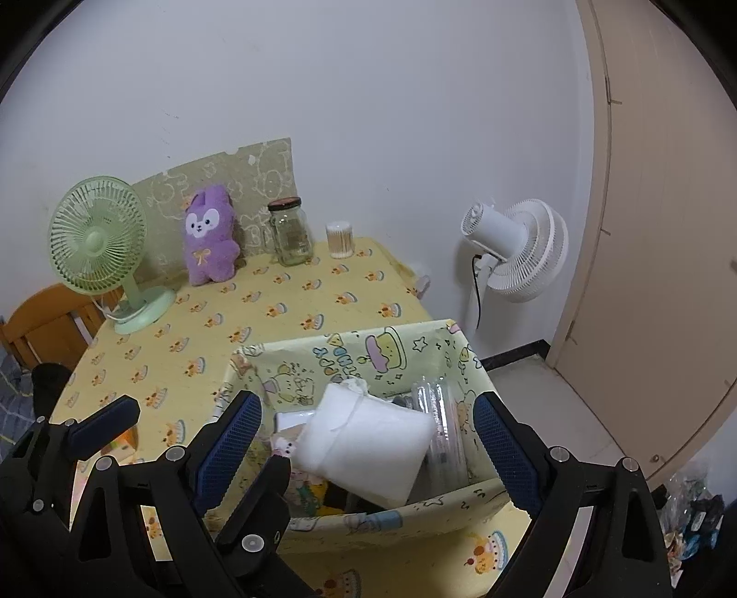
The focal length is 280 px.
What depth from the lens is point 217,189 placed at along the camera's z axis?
534 millimetres

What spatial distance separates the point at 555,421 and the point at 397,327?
115.1 cm

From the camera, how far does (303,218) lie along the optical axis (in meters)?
0.556

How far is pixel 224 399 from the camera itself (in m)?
0.183

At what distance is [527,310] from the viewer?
3.472 feet

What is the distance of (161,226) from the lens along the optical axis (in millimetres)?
557

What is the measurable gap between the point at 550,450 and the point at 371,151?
0.697 meters

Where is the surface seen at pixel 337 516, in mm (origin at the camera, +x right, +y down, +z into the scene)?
(-14, 99, 115)

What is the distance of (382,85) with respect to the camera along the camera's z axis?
0.509m

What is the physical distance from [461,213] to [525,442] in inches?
31.13

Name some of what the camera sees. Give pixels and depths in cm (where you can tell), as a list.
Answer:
- cotton-swab tub [341,239]: 58.7 cm
- cartoon-print fabric basket [369,354]: 24.2 cm
- yellow cake-print cloth [258,304]: 47.9 cm
- glass jar [290,235]
- purple plush rabbit [207,244]: 52.7 cm
- green desk fan [99,239]

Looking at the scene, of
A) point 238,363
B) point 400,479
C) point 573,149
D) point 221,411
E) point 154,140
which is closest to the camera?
point 400,479

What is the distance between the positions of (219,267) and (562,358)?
1404mm

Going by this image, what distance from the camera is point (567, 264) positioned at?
0.937 m

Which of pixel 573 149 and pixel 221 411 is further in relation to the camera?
pixel 573 149

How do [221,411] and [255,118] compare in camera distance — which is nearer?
[221,411]

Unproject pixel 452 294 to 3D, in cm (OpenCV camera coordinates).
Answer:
(28.3, -7.5, 90.5)

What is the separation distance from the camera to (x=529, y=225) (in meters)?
0.604
